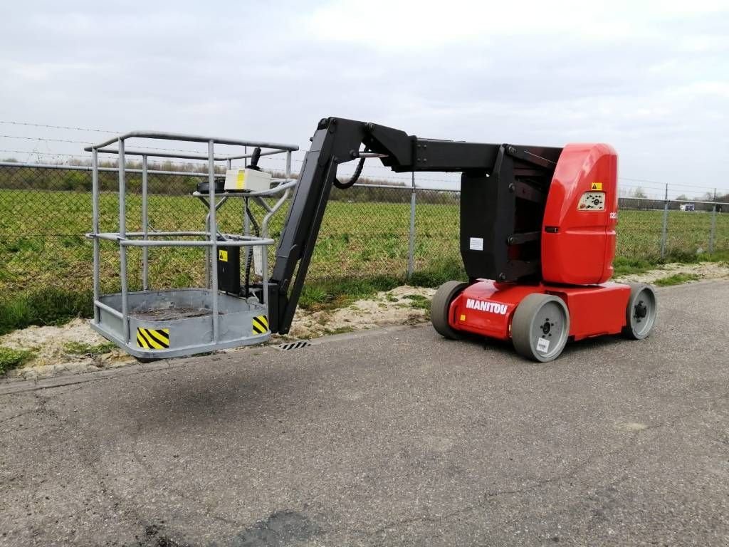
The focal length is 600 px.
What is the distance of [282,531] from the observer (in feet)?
9.45

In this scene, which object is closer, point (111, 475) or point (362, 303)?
point (111, 475)

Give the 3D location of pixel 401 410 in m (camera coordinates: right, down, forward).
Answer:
(0.28, 1.02, 4.45)

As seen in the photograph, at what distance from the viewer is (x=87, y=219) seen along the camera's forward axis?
43.7 ft

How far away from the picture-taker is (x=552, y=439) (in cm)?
398

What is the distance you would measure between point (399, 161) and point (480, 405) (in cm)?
221

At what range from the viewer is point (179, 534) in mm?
2842

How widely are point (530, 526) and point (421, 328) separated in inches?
168

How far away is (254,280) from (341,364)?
1221 millimetres

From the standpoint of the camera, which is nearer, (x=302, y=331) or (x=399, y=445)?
(x=399, y=445)

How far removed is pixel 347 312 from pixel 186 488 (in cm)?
451

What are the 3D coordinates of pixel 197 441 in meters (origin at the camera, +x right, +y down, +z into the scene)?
(-1.09, 1.09, 3.88)

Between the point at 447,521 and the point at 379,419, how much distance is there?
1325 mm

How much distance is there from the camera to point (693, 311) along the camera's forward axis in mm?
8586

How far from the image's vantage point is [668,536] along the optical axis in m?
2.90

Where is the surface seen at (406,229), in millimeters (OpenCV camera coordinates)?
(1160, -1199, 16328)

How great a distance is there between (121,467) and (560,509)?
2477 mm

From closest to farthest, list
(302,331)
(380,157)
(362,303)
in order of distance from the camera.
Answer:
(380,157)
(302,331)
(362,303)

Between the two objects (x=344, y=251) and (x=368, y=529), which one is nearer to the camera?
(x=368, y=529)

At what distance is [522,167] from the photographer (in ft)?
20.0

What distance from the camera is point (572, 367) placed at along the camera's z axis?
5.74m

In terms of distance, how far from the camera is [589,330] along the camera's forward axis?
635 centimetres

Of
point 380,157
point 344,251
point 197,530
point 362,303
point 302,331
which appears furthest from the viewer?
point 344,251
